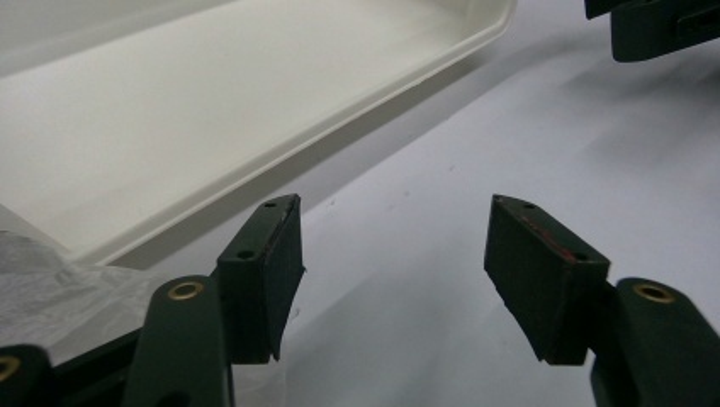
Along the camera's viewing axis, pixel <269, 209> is 3.6 in out.
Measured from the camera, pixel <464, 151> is 6.6 in away.
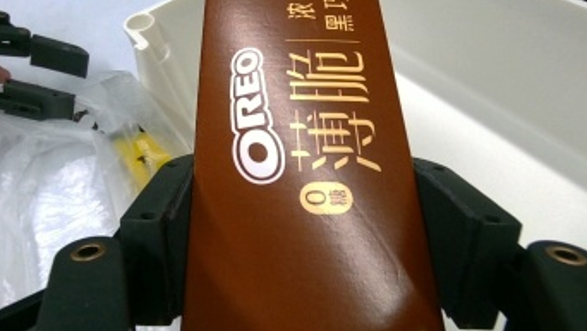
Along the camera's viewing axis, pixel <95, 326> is 1.9 in out.
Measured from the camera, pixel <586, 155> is 9.4 in away.
